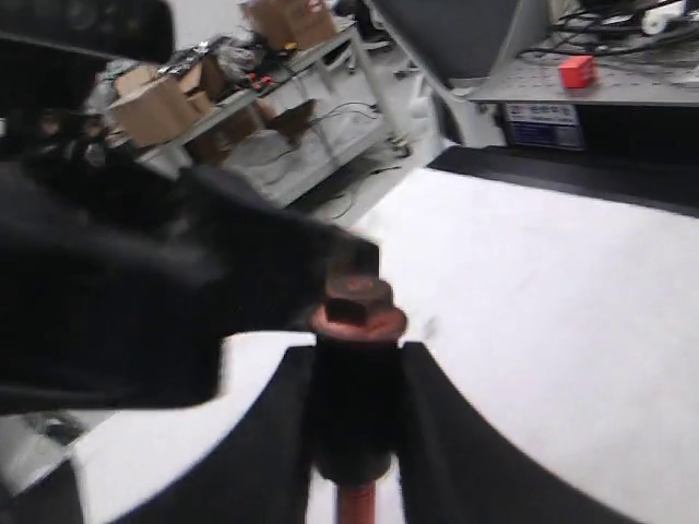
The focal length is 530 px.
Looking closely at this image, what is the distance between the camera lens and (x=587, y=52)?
0.75 metres

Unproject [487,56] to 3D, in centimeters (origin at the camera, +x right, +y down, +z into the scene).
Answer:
(25.5, -34.4, 101.2)

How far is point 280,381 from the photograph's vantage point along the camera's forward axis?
101 millimetres

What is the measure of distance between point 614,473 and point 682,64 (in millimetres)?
486

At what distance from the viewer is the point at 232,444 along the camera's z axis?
82 millimetres

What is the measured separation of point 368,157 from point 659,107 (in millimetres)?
2152

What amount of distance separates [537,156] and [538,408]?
392mm

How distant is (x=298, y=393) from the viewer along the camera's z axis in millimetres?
97

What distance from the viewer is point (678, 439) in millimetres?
354

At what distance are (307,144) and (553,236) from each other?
215.6cm

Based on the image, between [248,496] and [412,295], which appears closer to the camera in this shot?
[248,496]

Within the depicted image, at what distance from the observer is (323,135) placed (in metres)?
2.68

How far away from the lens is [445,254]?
0.62 metres

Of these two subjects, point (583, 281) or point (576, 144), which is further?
point (576, 144)

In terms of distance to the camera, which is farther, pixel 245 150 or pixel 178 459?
pixel 245 150

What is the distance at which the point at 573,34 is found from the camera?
2.674ft

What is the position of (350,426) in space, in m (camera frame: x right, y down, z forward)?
(0.000, 0.038, 0.109)

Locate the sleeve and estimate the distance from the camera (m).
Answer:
(352, 419), 0.108 m

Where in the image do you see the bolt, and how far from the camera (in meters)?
(359, 311), 0.105 meters
